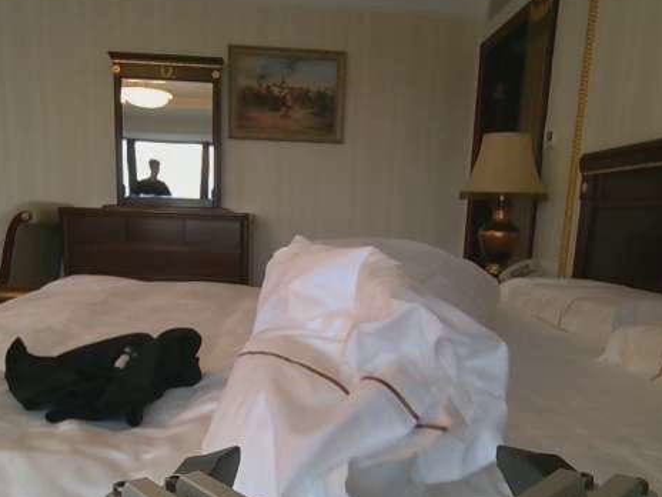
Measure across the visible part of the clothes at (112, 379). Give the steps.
Actual span ≈ 27.9 cm
Edges: (8, 386), (201, 374)
Span in the image = √((201 − 8)² + (386 − 374)²) = 193 px
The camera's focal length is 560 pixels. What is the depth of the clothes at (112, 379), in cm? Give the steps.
Distance = focal length × actual span / span in the image = 560 × 27.9 / 193 = 81.0 cm
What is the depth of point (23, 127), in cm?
377.8
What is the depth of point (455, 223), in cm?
418.1
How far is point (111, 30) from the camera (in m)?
3.712
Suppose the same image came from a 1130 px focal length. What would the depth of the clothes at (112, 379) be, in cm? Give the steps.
Distance = focal length × actual span / span in the image = 1130 × 27.9 / 193 = 163.4 cm
